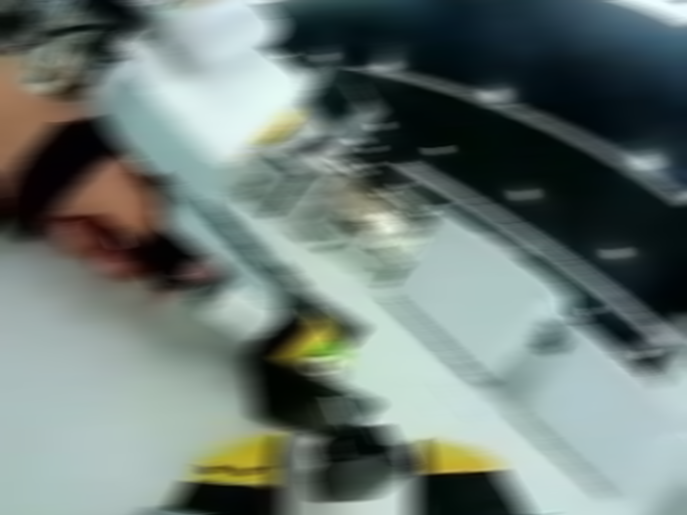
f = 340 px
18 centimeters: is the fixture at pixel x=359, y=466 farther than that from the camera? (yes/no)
no
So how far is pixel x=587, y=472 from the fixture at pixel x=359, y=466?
71 centimeters
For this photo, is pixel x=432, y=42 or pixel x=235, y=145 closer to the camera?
pixel x=235, y=145
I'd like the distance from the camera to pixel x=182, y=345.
15 centimeters
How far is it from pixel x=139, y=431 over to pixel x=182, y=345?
6 centimeters
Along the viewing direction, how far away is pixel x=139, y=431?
9 centimeters
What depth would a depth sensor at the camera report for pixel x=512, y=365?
71 centimeters
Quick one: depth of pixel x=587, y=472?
44 centimeters
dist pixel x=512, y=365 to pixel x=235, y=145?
80 centimeters
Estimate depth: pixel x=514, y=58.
238 centimeters
